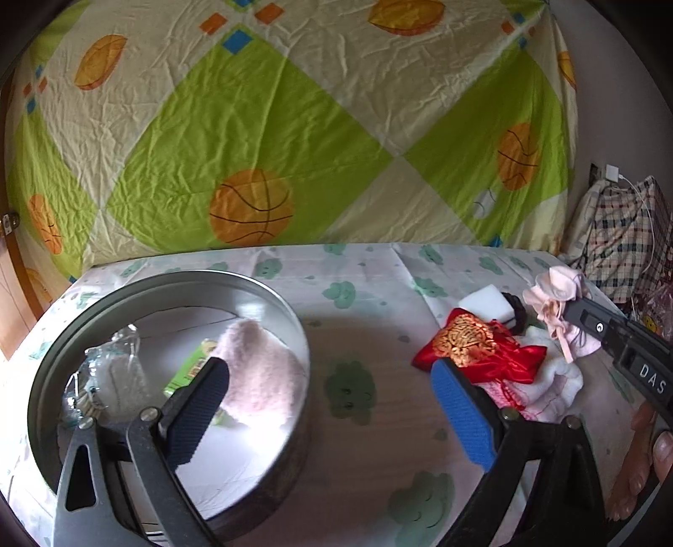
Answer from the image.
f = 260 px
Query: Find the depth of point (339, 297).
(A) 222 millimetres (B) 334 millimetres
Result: B
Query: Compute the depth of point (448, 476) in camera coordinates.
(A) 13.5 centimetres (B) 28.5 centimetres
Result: A
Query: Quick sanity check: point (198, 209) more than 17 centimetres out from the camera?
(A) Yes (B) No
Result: A
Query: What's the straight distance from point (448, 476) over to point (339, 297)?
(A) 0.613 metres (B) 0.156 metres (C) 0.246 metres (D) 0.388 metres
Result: C
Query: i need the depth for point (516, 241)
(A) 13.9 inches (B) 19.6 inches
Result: B
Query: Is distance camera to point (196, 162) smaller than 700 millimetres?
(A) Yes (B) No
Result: A
